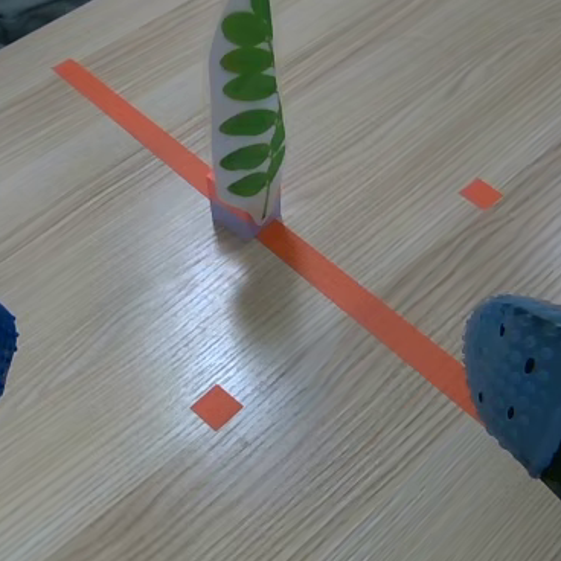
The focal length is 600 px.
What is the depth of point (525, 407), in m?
0.10
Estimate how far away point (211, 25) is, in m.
0.48
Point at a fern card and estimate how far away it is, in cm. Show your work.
Location: (246, 107)
Endpoints: (211, 90), (277, 87)
Size in pixels = sqrt((277 - 211)^2 + (90 - 87)^2) = 66 px
Real size ≈ 3.2 cm
Depth = focal length * real size / size in pixels = 600 * 3.2 / 66 = 29.1 cm
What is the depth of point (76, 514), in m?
0.29
